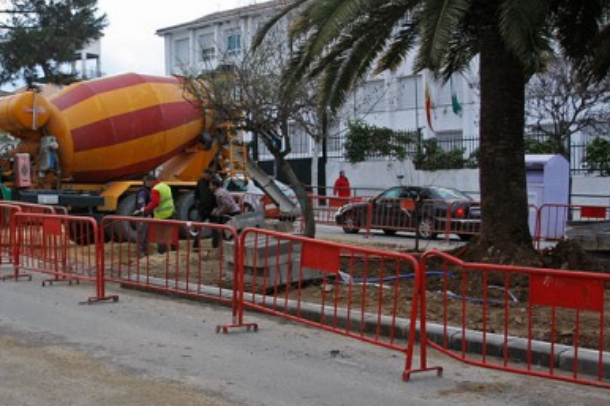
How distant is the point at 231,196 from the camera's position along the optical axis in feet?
60.2

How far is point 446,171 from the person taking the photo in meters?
35.0

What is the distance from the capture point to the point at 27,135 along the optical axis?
64.2ft

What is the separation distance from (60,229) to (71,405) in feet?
21.2

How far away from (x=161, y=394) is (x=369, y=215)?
18.0m

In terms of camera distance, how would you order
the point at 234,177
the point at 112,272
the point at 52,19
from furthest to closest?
the point at 52,19 → the point at 234,177 → the point at 112,272

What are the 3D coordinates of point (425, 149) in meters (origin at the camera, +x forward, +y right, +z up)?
(36.23, 4.57, 2.04)

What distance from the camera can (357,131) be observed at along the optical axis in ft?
123

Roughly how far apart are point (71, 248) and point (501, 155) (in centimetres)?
634

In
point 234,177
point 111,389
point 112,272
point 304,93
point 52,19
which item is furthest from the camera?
point 52,19

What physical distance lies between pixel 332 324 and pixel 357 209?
50.0 feet

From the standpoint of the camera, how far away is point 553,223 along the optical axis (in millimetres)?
23077

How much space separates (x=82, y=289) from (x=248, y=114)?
5.78 m

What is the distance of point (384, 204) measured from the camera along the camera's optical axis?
25191 mm

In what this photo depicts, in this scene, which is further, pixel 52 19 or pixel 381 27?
pixel 52 19

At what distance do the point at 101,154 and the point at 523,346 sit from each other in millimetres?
12470

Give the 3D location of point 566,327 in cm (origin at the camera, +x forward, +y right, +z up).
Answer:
(1003, 272, -131)

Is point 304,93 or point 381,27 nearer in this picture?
point 381,27

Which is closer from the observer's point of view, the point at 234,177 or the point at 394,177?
the point at 234,177

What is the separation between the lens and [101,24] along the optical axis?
36360mm

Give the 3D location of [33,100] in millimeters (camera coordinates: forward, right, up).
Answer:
(19157, -5704, 2173)

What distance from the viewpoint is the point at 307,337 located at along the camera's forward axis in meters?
9.85

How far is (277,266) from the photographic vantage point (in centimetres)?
1063
